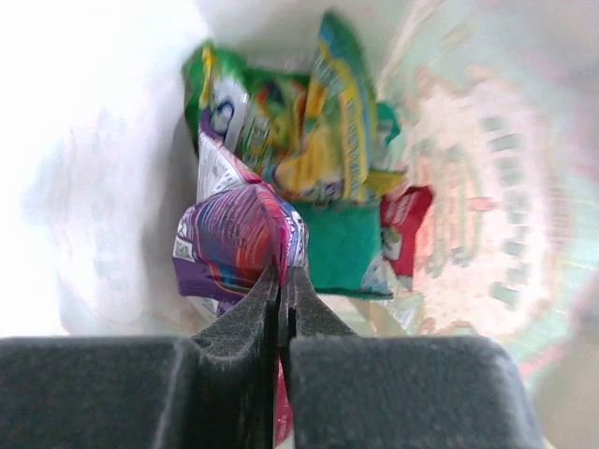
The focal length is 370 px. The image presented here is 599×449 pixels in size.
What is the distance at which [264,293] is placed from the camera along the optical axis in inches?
4.25

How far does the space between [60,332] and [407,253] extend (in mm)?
220

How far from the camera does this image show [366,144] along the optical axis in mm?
240

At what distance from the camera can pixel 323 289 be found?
0.260m

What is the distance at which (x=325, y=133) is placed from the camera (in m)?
0.238

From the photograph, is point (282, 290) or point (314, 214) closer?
point (282, 290)

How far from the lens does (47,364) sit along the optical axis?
3.2cm

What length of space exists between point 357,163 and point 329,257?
67mm

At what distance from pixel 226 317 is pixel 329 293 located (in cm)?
17.5

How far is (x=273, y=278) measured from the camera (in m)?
0.124

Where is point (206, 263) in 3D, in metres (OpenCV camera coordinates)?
(-0.041, 0.016, 0.159)

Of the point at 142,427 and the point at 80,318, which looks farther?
the point at 80,318

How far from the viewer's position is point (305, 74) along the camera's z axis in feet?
0.798

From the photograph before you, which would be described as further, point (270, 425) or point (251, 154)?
point (251, 154)

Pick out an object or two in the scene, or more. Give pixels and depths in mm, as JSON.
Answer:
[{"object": "purple snack", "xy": [235, 235], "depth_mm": 150}, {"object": "red snack", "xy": [404, 220], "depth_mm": 274}, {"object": "teal-green snack", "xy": [342, 247], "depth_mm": 255}, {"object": "green-and-yellow snack", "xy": [309, 123], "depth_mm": 240}]

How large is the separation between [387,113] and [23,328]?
25.2 centimetres

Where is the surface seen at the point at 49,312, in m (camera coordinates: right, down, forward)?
(-0.108, 0.037, 0.157)

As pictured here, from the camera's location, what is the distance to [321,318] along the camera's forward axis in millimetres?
89
